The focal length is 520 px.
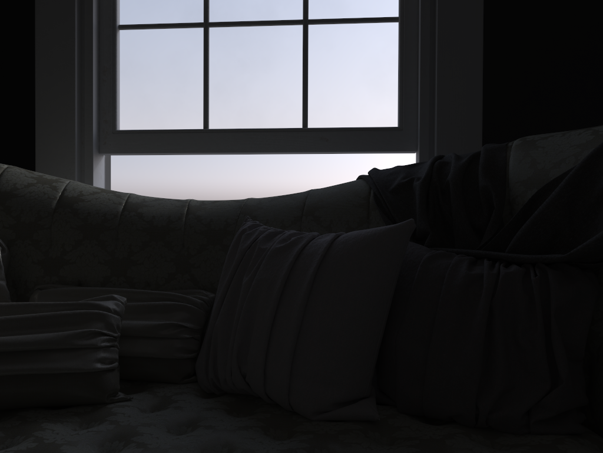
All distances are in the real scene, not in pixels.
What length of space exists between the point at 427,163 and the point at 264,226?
0.54 m

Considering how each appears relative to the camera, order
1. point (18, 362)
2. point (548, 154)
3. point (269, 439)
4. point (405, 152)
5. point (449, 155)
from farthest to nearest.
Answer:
point (405, 152)
point (449, 155)
point (548, 154)
point (18, 362)
point (269, 439)

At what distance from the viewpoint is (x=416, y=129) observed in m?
2.15

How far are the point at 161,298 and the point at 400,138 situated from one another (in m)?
1.21

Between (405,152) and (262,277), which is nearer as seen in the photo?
(262,277)

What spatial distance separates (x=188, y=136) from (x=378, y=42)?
2.93ft

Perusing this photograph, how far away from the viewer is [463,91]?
205 cm

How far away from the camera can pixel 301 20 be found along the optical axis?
2.21 m

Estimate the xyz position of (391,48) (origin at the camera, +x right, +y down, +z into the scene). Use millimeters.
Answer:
(378, -788, 2182)

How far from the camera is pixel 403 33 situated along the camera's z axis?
7.07 feet

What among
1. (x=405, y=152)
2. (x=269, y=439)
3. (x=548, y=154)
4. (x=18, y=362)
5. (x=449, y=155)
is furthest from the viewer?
(x=405, y=152)

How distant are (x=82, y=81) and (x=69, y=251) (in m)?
0.98

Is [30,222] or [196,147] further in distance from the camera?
[196,147]

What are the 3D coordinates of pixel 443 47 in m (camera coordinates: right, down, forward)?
(0.56, -0.75, 2.06)

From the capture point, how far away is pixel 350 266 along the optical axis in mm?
1183

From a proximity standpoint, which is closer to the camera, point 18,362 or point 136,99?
point 18,362

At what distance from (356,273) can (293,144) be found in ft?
3.72

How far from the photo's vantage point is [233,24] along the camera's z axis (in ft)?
7.32

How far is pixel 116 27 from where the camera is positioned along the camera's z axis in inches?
89.0

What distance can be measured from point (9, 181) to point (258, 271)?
979 millimetres

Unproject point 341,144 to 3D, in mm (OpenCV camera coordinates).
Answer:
(166, -384, 2177)

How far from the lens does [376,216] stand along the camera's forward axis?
60.2 inches

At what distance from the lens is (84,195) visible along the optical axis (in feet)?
5.62
